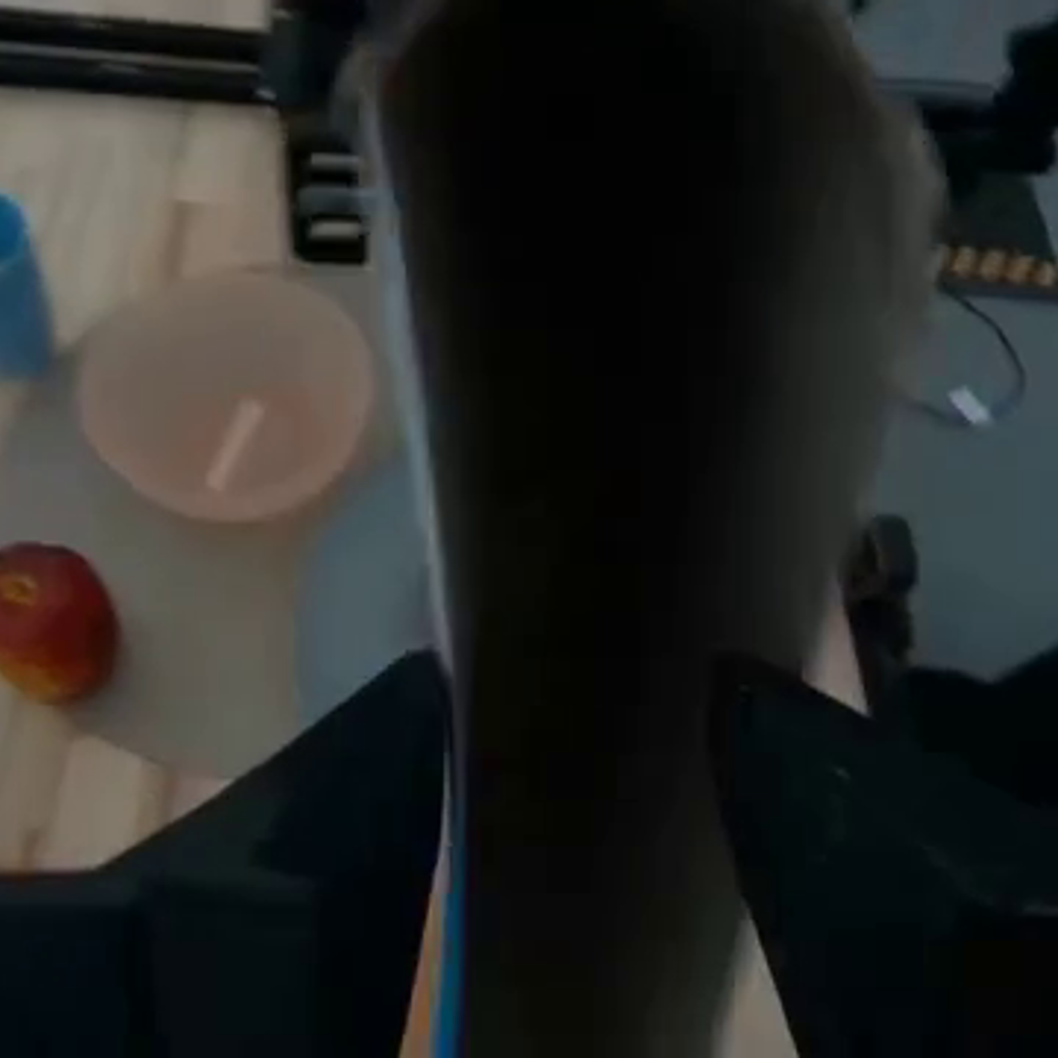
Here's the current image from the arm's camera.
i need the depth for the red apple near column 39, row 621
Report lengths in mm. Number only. 476
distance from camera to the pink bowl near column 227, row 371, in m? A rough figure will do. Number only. 0.63
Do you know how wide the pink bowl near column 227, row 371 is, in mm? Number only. 175
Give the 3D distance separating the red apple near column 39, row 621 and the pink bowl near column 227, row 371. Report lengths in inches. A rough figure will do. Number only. 9
